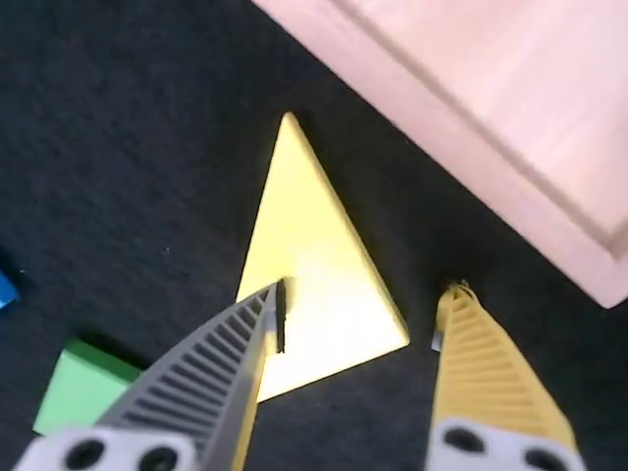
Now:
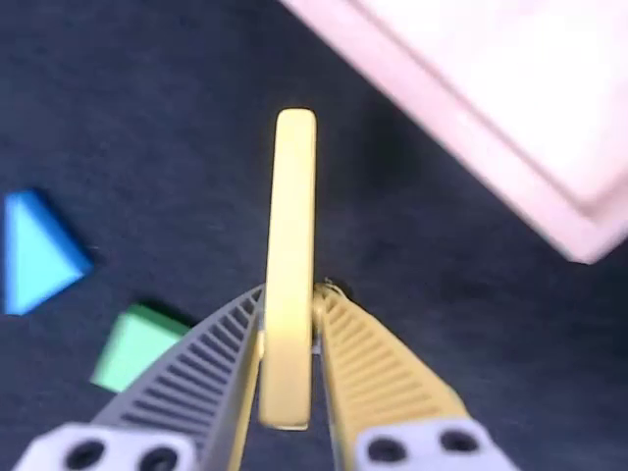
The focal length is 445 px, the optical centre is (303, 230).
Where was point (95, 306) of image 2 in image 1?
[28, 339]
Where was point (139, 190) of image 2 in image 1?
[72, 207]
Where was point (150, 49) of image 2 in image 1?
[78, 35]
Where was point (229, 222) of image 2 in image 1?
[181, 246]
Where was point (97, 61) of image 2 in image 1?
[15, 49]
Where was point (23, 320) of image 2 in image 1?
out of view
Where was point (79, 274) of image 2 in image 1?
[3, 305]
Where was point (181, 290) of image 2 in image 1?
[126, 324]
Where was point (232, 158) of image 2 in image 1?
[182, 170]
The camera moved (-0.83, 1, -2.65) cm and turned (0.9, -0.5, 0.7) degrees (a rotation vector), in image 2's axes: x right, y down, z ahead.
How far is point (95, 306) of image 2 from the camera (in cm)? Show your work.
Match in image 1: (28, 339)
Lens distortion: small
Corrected for the turn = (28, 339) rotated by (-0.9, 0.5, -0.7) degrees = (34, 349)
Shift in x = 34 − 95 = -61 px
Pixels from centre = 34 − 303 = -269 px
Depth = (focal length × move right − pixels from centre × move ahead) ÷ shift = (445 × (-0.83) − (-269) × (-2.65)) ÷ (-61) = (-369.35 − 712.85) ÷ (-61) = -1082.2 ÷ (-61) = 17.7 cm
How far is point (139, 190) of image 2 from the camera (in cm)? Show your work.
Match in image 1: (72, 207)
Lens distortion: small
Corrected for the turn = (72, 207) rotated by (-0.9, 0.5, -0.7) degrees = (77, 217)
Shift in x = 77 − 139 = -62 px
Pixels from centre = 77 − 303 = -226 px
Depth = (focal length × move right − pixels from centre × move ahead) ÷ shift = (445 × (-0.83) − (-226) × (-2.65)) ÷ (-62) = (-369.35 − 598.9) ÷ (-62) = -968.25 ÷ (-62) = 15.6 cm
